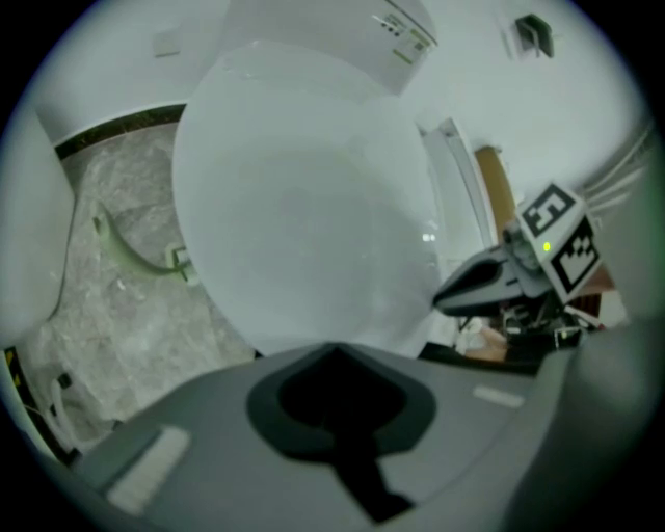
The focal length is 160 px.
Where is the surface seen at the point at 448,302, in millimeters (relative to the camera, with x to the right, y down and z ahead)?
(130, 42, 151)

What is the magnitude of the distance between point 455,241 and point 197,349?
1070mm

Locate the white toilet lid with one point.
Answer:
(301, 209)

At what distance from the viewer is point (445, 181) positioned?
0.55 metres

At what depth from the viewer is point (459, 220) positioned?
1.811 feet

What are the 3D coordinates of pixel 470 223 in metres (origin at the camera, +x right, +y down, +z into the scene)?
(0.570, -0.176, 0.518)

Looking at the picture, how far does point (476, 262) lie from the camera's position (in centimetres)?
15.4

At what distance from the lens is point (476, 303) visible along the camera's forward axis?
0.400 feet

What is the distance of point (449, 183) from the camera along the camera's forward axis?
0.54 metres

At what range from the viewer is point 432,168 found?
0.58m

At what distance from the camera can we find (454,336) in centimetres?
115.9

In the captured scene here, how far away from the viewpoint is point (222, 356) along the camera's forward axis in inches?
15.39

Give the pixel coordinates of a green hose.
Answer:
(130, 255)

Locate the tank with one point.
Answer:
(334, 36)
